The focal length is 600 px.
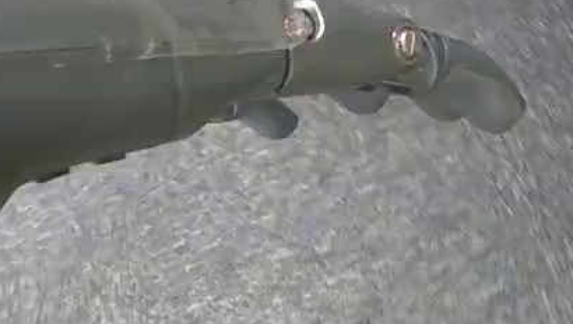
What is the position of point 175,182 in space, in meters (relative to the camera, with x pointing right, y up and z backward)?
(-0.153, -0.030, -0.872)

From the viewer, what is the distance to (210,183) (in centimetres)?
83.6

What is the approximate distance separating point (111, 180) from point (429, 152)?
0.499 meters

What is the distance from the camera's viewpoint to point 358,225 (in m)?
0.689

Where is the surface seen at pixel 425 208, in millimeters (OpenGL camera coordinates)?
(155, -52, -652)

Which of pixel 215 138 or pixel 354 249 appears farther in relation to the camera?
pixel 215 138

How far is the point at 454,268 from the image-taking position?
0.606 metres

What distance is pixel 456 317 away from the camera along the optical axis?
0.582 meters

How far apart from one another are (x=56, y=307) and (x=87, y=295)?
59 mm

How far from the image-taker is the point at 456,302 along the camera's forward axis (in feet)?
1.932

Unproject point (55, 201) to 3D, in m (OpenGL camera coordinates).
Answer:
(-0.359, -0.065, -0.987)

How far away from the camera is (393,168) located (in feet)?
2.285

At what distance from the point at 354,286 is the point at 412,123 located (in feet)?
0.677

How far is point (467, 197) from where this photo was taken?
2.072 ft

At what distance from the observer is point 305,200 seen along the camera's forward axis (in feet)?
2.434

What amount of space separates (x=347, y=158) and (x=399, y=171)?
73 millimetres

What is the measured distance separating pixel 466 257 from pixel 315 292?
0.589ft

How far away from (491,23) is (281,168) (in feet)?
1.032

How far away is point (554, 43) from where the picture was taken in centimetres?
65.6
